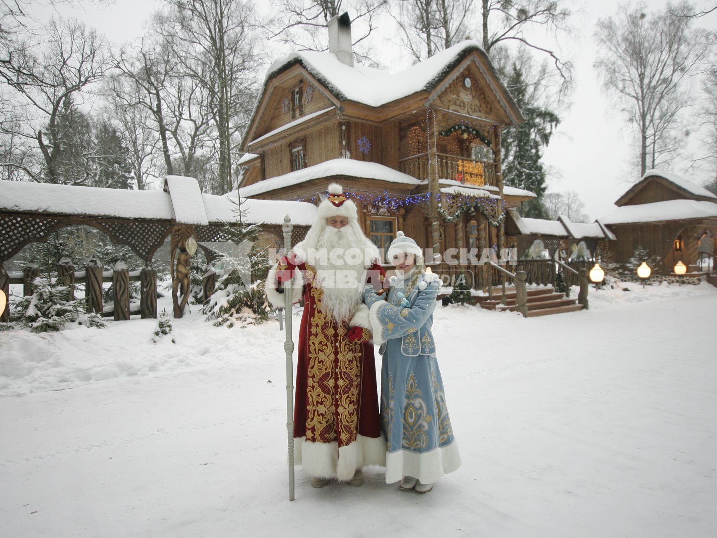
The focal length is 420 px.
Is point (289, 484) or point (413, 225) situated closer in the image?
point (289, 484)

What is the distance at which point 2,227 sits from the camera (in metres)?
8.07

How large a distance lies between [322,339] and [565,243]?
19.2m

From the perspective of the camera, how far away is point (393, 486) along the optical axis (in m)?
3.00

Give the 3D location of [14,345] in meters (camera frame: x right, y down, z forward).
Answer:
(-4.62, 1.02, 5.61)

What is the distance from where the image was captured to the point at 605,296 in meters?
14.4

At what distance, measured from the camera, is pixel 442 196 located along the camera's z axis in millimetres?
12746

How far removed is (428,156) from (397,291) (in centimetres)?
1112

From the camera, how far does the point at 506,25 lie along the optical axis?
20100 mm

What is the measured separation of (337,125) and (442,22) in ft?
37.0

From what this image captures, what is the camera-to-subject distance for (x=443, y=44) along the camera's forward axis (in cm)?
2188

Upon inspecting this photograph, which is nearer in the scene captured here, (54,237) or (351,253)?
(351,253)

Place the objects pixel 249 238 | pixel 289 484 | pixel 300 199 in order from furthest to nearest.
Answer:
pixel 300 199, pixel 249 238, pixel 289 484

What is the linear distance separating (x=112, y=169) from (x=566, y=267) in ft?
67.7

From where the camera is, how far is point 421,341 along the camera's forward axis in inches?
113

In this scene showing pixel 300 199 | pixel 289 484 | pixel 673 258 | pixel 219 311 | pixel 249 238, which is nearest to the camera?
pixel 289 484

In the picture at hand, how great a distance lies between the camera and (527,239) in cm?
1827

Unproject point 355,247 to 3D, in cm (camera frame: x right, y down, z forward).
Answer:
(-2, -15, 305)

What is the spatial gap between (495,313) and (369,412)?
8705 mm

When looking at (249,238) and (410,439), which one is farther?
(249,238)

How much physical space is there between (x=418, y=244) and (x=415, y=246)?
40.0 ft

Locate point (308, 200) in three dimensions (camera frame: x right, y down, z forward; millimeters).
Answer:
(-1608, -2180, 13410)

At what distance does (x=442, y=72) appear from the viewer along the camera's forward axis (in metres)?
12.7
